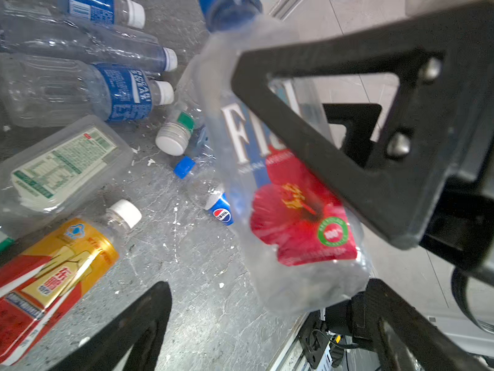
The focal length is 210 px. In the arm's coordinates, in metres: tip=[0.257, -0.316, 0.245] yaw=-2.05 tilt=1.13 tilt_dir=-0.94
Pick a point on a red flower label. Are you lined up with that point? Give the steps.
Red flower label: at (281, 192)
Going straight down, the gripper lands at: (132, 294)
Offset right in the picture ≈ -0.017 m (measured in the arm's xy plane; from this camera angle, the point appears right of the landing spot)
Offset up in the picture ≈ 0.035 m
Picture right, in the arm's axes = (cos(yaw), sin(yaw)) = (cos(-2.05), sin(-2.05)) = (-0.461, -0.887)
Picture up, in the arm's axes = (-sin(yaw), cos(yaw)) = (0.887, -0.461)
Move = offset right · picture right + offset up · picture up = -0.017 · (-0.461, -0.887) + 0.035 · (0.887, -0.461) = (0.039, -0.001) m
Goal = tip + move = (0.257, -0.316) + (0.039, -0.001) = (0.296, -0.317) m
Distance to move = √(0.039² + (-0.001)²) = 0.039 m
Lined up (within 0.02 m)? 0.039 ≥ 0.02, so no
